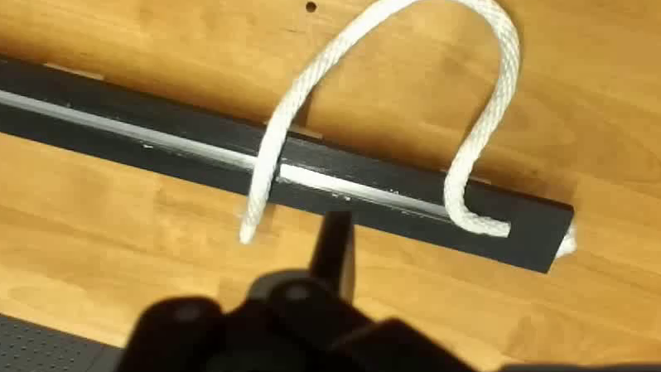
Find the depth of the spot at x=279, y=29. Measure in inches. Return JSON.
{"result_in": 21.3}
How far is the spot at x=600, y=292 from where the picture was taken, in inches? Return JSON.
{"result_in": 23.5}
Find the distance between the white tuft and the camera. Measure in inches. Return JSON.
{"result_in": 20.7}
